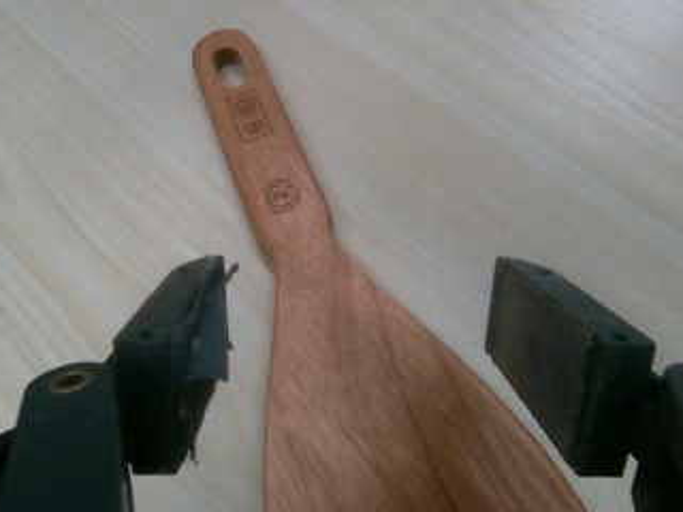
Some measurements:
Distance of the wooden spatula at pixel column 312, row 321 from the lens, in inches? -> 5.1 in.
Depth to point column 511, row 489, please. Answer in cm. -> 11.6 cm.
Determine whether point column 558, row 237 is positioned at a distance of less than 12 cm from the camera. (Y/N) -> N.
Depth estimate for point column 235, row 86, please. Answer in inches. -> 6.7 in.
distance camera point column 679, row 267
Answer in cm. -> 14.5 cm.
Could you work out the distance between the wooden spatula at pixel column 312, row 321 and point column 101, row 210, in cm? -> 8.5 cm.
